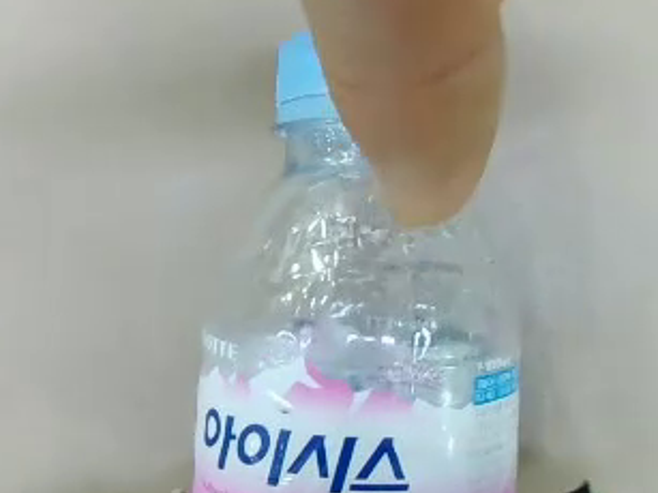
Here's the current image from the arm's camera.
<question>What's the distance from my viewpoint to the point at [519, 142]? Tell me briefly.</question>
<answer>Around 0.162 metres.</answer>
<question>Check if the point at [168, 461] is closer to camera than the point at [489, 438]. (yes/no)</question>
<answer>no</answer>
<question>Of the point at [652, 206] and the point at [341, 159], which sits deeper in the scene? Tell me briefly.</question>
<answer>That's the point at [652, 206].</answer>
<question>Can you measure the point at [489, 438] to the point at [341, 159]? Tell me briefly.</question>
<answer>Around 0.051 metres.</answer>
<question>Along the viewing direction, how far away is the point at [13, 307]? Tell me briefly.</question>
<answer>Looks like 0.162 metres.</answer>
